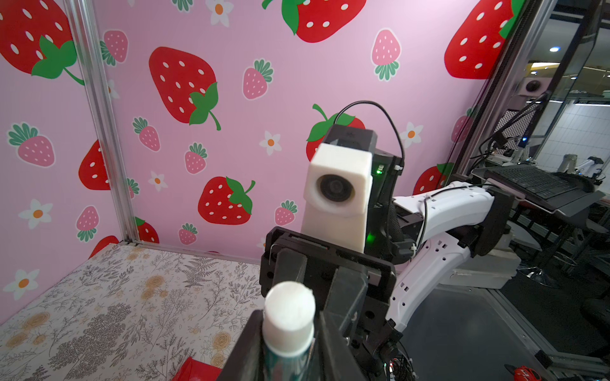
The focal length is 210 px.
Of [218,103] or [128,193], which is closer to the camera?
[218,103]

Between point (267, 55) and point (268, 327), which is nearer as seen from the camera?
point (268, 327)

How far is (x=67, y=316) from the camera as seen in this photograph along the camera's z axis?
47.6 cm

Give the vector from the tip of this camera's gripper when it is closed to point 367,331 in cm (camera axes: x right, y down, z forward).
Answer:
(5.1, 4.1, 5.9)

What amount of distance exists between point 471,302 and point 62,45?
49.00 inches

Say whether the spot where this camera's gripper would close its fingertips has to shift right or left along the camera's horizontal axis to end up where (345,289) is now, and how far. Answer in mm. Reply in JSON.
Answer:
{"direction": "right", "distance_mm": 29}

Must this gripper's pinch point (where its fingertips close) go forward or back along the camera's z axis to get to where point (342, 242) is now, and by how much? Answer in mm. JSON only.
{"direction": "forward", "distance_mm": 71}

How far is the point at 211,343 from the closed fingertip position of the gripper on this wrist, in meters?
0.485

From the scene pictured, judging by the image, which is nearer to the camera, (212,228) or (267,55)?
(267,55)

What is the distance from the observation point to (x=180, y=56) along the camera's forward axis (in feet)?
1.704

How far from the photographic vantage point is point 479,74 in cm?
49.4

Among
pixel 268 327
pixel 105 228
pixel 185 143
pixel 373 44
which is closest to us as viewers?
pixel 268 327

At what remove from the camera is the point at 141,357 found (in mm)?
428

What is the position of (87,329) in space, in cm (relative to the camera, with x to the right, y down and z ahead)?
(-45.4, 26.8, 46.0)

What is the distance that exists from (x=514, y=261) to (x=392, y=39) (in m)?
0.725

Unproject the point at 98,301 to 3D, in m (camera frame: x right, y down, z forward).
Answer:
(-0.485, 0.235, 0.517)

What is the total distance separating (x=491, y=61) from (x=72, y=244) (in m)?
1.117

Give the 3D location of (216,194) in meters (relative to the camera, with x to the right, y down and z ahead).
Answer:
(-0.250, -0.008, 0.662)

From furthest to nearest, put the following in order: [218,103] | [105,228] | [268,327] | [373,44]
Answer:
[105,228]
[218,103]
[373,44]
[268,327]

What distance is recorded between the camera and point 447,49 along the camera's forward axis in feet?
1.565

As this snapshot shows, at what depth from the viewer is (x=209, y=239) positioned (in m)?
0.733

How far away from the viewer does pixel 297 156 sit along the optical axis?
0.595 m

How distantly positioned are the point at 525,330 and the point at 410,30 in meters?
0.797

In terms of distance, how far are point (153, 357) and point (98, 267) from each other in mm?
338

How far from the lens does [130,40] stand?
0.514 meters

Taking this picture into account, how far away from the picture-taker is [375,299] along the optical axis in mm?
145
